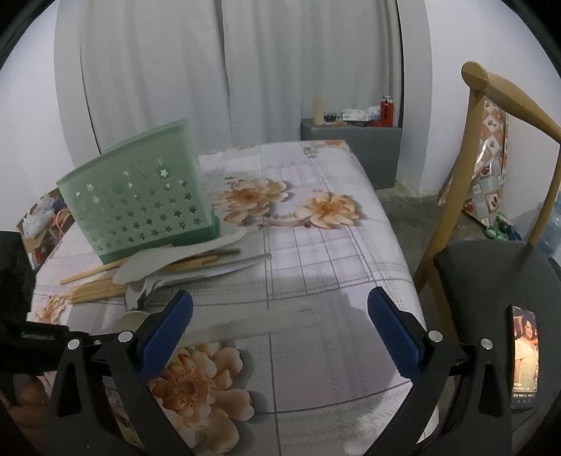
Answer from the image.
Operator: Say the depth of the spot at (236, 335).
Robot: 14.3 centimeters
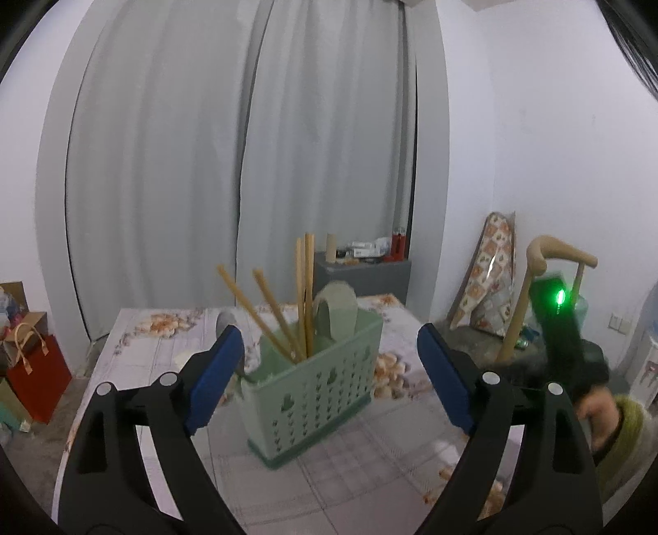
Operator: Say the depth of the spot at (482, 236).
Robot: 154.8 centimeters
